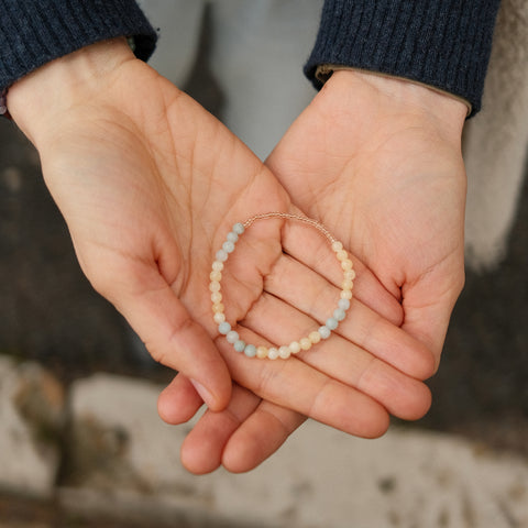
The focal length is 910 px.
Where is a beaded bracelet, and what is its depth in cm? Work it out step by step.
Pixel: (294, 344)
Endpoints: (212, 303), (353, 283)
Span in the image = sqrt((353 - 212)^2 + (303 - 283)^2) = 142 px
True span ≈ 6.0 cm
Depth = focal length * true span / span in the image = 910 * 6.0 / 142 = 38.5 cm
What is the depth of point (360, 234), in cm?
41.0
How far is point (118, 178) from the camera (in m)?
0.366
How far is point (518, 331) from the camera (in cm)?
56.0
